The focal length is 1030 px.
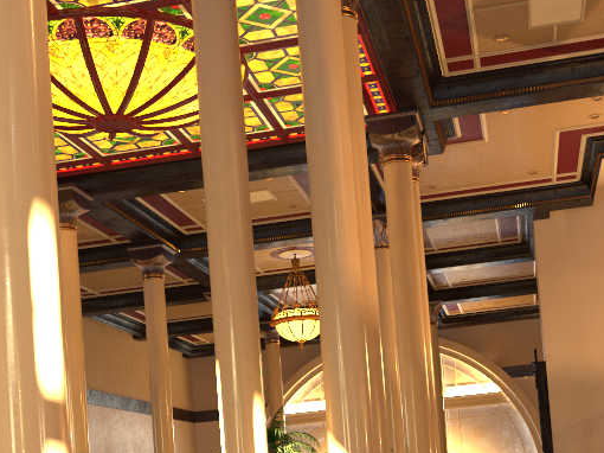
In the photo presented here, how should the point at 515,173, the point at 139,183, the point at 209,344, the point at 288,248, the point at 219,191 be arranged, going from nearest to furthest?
the point at 219,191 → the point at 139,183 → the point at 515,173 → the point at 288,248 → the point at 209,344

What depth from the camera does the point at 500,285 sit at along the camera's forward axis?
2482cm

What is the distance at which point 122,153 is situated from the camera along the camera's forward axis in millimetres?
14460

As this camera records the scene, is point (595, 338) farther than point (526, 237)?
No

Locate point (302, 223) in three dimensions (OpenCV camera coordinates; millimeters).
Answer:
(12, -27, 18234)

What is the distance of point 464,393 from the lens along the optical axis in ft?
94.3

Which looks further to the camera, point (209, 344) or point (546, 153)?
point (209, 344)

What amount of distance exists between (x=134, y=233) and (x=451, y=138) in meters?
5.50

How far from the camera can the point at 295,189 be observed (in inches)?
654

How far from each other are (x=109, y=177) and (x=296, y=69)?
3.97 meters

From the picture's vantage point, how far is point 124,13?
1055cm

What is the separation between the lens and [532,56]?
1244cm

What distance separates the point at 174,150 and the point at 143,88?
10.2ft

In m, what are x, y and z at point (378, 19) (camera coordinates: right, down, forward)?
(0.72, -1.95, 10.59)

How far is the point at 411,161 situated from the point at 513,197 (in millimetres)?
4429

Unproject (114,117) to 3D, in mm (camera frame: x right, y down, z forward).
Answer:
(-2007, -1105, 11581)

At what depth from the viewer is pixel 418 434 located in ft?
39.4

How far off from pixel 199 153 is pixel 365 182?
20.0ft

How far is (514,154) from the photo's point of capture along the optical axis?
621 inches

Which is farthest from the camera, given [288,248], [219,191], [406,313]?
[288,248]

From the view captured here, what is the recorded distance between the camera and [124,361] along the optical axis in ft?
85.0

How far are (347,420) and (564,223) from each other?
1166 cm

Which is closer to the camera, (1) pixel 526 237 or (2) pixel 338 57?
(2) pixel 338 57
